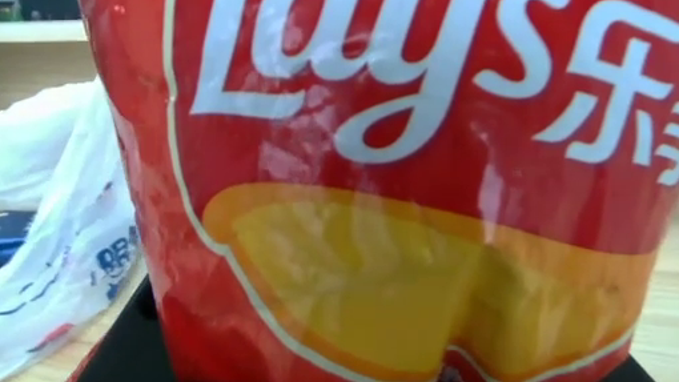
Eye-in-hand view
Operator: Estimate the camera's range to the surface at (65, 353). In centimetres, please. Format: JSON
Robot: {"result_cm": 25.0}
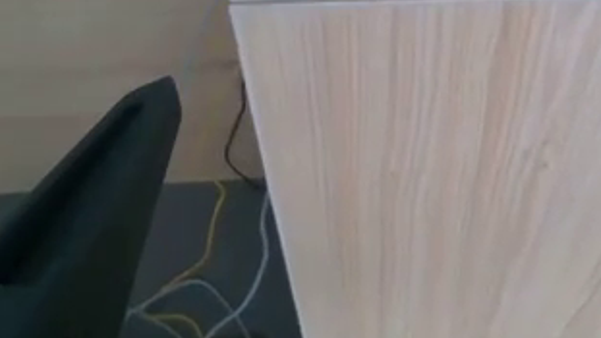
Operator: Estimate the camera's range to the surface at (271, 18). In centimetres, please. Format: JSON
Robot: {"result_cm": 40.5}
